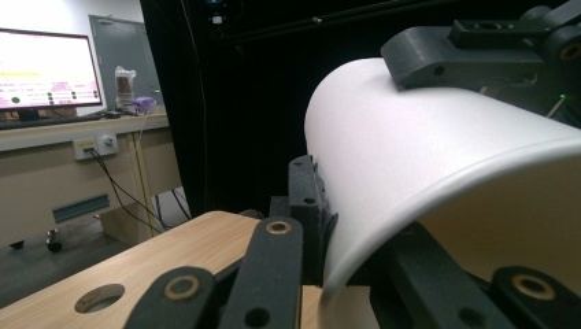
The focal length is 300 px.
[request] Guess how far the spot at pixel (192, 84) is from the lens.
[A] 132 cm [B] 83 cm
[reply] A
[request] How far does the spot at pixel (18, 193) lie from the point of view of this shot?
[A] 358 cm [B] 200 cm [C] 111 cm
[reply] C
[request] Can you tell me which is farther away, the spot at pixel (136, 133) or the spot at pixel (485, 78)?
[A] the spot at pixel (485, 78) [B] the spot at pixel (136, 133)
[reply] B
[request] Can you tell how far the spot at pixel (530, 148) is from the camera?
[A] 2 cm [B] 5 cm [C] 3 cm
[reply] B
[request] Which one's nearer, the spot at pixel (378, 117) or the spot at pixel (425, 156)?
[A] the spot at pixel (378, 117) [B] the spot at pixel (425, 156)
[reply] B
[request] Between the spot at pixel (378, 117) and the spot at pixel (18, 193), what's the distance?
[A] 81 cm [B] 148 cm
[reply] B
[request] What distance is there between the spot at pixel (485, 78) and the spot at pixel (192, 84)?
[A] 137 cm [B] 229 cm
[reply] A
